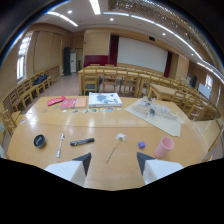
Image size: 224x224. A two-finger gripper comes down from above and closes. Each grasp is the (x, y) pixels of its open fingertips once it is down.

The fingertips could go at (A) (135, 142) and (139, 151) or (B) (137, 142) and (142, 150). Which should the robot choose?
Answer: B

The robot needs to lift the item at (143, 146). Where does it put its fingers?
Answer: [[136, 143], [145, 148]]

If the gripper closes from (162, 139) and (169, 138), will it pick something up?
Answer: No

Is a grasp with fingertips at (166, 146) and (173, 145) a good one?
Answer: Yes

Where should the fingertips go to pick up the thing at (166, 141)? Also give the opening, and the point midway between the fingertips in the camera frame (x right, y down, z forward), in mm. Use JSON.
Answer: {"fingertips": [[159, 140], [170, 151]], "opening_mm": 90, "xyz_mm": [274, 172, 364]}

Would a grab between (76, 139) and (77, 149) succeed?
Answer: Yes

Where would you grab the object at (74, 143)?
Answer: [[83, 138], [86, 146]]

